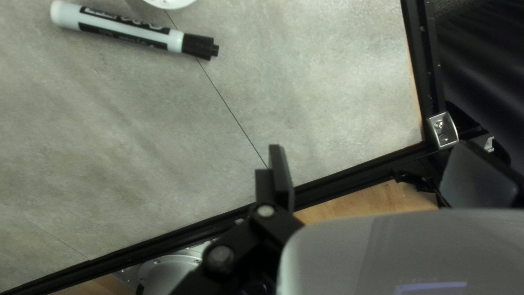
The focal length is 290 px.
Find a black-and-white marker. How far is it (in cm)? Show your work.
Position in the image: (131, 27)
Endpoints: (131, 42), (136, 20)
Apparent size = √((136 - 131)² + (42 - 20)²) = 23 px
Actual size ≈ 1.6 cm
Distance = focal length · actual size / apparent size = 290 · 1.6 / 23 = 20.2 cm
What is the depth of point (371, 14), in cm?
22.7
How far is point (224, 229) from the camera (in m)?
0.364
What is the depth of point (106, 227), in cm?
37.7
